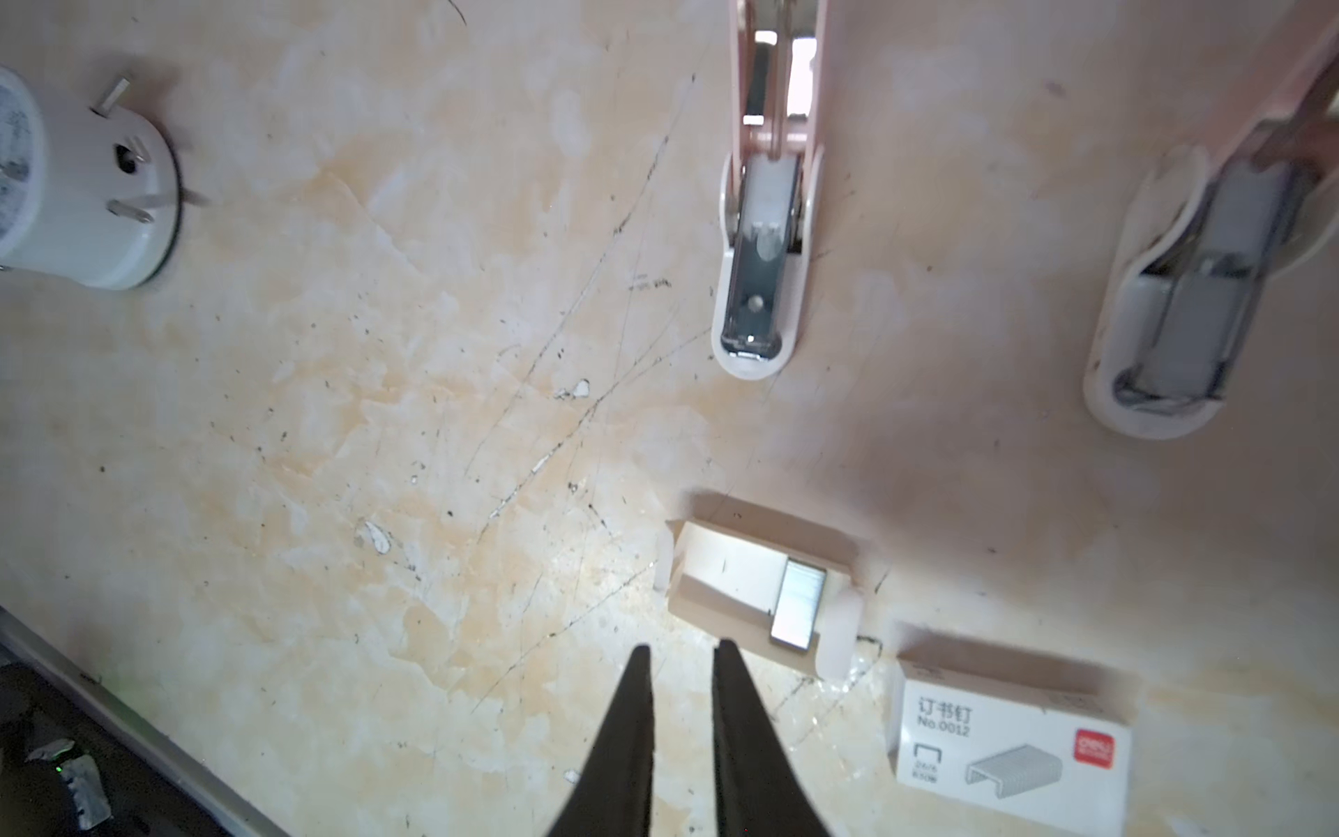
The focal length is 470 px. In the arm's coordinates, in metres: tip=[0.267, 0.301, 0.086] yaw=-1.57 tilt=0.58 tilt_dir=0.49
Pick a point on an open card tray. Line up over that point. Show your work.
Open card tray: pixel (724, 572)
Where the gripper would land: (673, 677)
Offset right in the image ≈ -0.002 m
Offset up in the image ≈ 0.002 m
Image right, in the arm's axes = (cos(yaw), sin(yaw)) = (cos(-1.57), sin(-1.57)) = (0.001, -1.000)
Image up, in the arm's axes = (-sin(yaw), cos(yaw)) = (1.000, 0.001)
Move = offset right * image right + offset up * image up = -0.002 * (0.001, -1.000) + 0.002 * (1.000, 0.001) = (0.002, 0.002) m
Goal = tip + move = (0.267, 0.301) + (0.002, 0.002) = (0.269, 0.303) m
Length of the move = sqrt(0.002^2 + 0.002^2) = 0.003 m
Lined up already (within 0.02 m)? 0.003 < 0.02, so yes
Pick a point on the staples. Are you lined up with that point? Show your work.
Staples: pixel (798, 605)
Where the gripper would land: (673, 677)
Offset right in the image ≈ 0.022 m
Offset up in the image ≈ -0.005 m, ignoring height (the point only appears above the landing spot because of the viewpoint)
Image right, in the arm's axes = (cos(yaw), sin(yaw)) = (cos(-1.57), sin(-1.57)) = (0.001, -1.000)
Image up, in the arm's axes = (-sin(yaw), cos(yaw)) = (1.000, 0.001)
Move = offset right * image right + offset up * image up = 0.022 * (0.001, -1.000) + (-0.005) * (1.000, 0.001) = (-0.005, -0.022) m
Goal = tip + move = (0.267, 0.301) + (-0.005, -0.022) = (0.262, 0.279) m
Length of the move = sqrt((-0.005)^2 + (-0.022)^2) = 0.023 m
Lined up (within 0.02 m)? 0.023 >= 0.02, so no
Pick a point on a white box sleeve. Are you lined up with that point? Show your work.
White box sleeve: pixel (1015, 740)
Where the gripper would land: (673, 677)
Offset right in the image ≈ 0.079 m
Offset up in the image ≈ -0.033 m
Image right, in the arm's axes = (cos(yaw), sin(yaw)) = (cos(-1.57), sin(-1.57)) = (0.001, -1.000)
Image up, in the arm's axes = (-sin(yaw), cos(yaw)) = (1.000, 0.001)
Move = offset right * image right + offset up * image up = 0.079 * (0.001, -1.000) + (-0.033) * (1.000, 0.001) = (-0.033, -0.079) m
Goal = tip + move = (0.267, 0.301) + (-0.033, -0.079) = (0.234, 0.222) m
Length of the move = sqrt((-0.033)^2 + (-0.079)^2) = 0.086 m
Lined up (within 0.02 m)? 0.086 >= 0.02, so no
